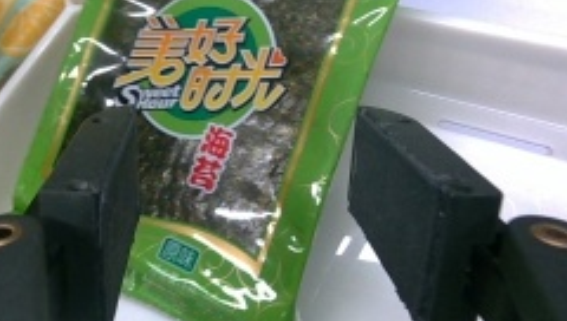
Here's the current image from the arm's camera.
Prompt: What's the depth to pixel (27, 180)? In inches, please. Number only.
Response: 6.7

Prompt: What's the depth to pixel (116, 267)? In inches, please. Number only.
Response: 3.0

Prompt: What's the depth to pixel (447, 90)? In inches, please. Number only.
Response: 7.5

